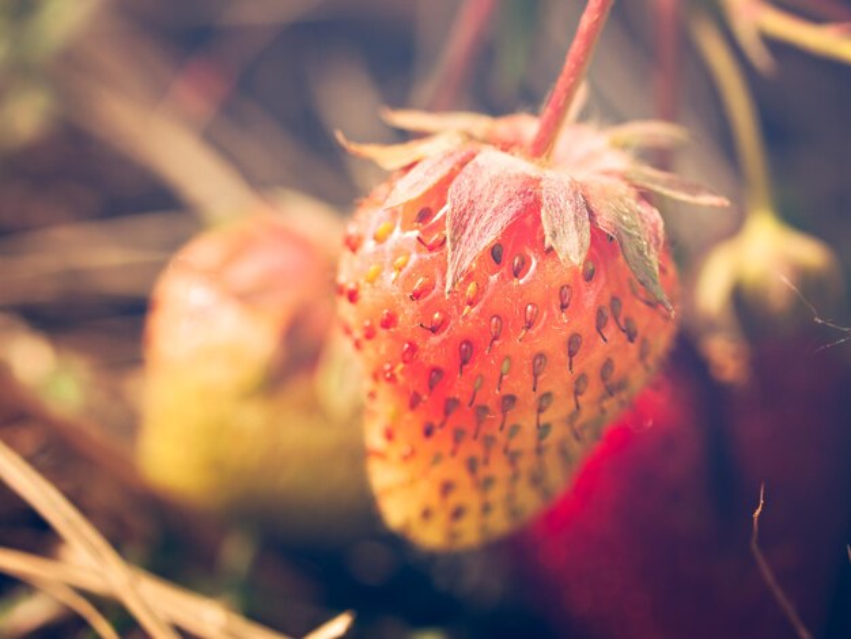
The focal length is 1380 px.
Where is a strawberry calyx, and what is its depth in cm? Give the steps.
Pixel: (547, 184)
Opposite edges: (340, 140), (723, 205)
Span in pixels = √((723 - 340)² + (205 - 140)²) = 388 px
Real span ≈ 2.7 cm
Distance = focal length × real span / span in pixels = 1380 × 2.7 / 388 = 9.6 cm
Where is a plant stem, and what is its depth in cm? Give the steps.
Pixel: (737, 112)
Opposite edges: (702, 11), (770, 215)
Span in pixels = √((770 - 702)² + (215 - 11)²) = 215 px
Real span ≈ 2.2 cm
Distance = focal length × real span / span in pixels = 1380 × 2.2 / 215 = 14.1 cm
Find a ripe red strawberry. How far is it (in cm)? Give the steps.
Pixel: (502, 313)
Opposite edges: (428, 545), (571, 125)
Span in pixels = √((571 - 428)² + (545 - 125)²) = 444 px
Real span ≈ 3.2 cm
Distance = focal length × real span / span in pixels = 1380 × 3.2 / 444 = 9.9 cm
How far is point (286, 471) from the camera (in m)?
0.140
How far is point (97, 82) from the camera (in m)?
0.200
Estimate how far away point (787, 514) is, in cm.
13.0
